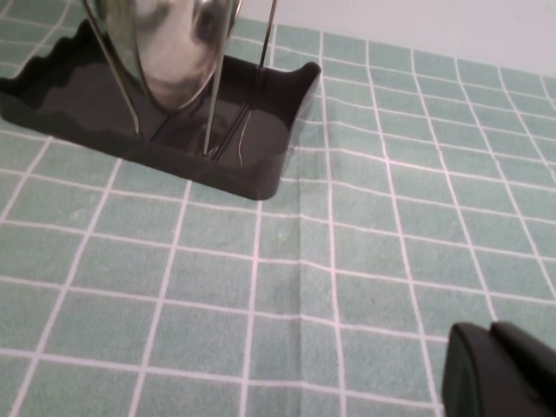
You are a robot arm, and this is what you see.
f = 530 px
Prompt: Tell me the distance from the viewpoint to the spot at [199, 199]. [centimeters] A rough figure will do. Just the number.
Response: 34

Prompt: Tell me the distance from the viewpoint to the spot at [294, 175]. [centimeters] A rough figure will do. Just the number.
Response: 38

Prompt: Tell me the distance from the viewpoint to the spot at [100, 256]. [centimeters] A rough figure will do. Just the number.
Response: 29

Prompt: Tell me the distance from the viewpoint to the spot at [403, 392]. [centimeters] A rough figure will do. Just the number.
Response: 27

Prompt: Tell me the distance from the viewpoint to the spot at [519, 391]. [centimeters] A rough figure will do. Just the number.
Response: 9

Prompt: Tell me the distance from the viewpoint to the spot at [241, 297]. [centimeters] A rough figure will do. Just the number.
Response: 29

